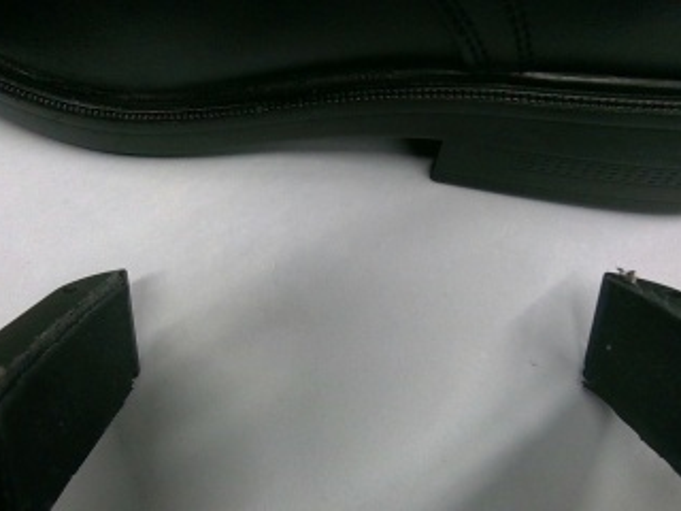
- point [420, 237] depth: 12 cm.
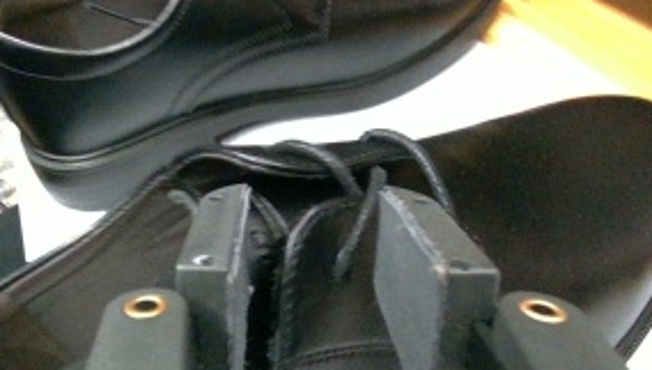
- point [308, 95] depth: 26 cm.
